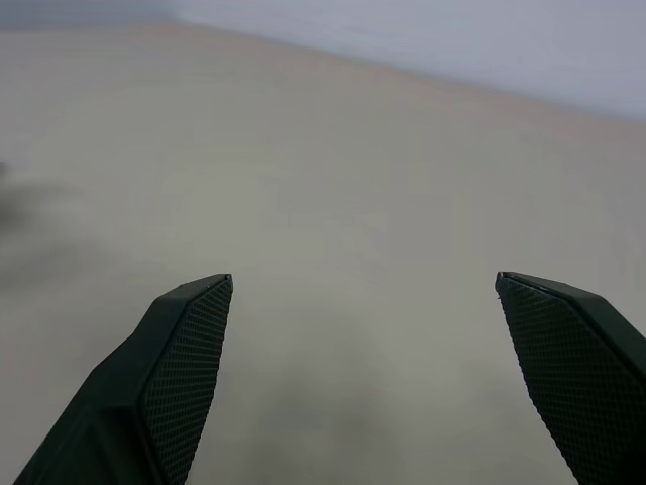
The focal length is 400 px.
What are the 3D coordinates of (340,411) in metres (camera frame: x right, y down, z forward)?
(0.009, 0.065, 0.154)

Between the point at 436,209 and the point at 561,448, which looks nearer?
the point at 561,448

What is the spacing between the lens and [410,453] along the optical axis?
144 millimetres

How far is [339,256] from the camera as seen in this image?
236 mm

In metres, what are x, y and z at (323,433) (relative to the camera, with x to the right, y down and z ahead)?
(0.002, 0.070, 0.144)

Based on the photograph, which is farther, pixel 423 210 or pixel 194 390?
pixel 423 210

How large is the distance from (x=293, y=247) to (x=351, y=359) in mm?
85

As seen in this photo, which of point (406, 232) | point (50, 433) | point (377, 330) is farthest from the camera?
point (406, 232)

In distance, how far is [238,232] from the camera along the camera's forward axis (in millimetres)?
241

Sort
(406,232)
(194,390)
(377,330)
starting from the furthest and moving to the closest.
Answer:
(406,232) → (377,330) → (194,390)

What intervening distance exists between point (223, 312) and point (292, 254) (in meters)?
0.13

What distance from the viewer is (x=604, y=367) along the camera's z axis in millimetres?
66

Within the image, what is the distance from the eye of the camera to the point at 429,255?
9.77 inches

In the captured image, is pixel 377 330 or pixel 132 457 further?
pixel 377 330

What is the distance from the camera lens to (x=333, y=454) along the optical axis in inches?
5.47

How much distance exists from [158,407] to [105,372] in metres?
0.01

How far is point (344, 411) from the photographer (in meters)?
0.15

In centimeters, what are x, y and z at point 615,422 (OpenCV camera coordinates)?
(4.9, 2.9, 6.4)

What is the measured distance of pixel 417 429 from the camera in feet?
0.50

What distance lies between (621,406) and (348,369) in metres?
0.12

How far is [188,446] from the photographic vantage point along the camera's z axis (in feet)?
0.24
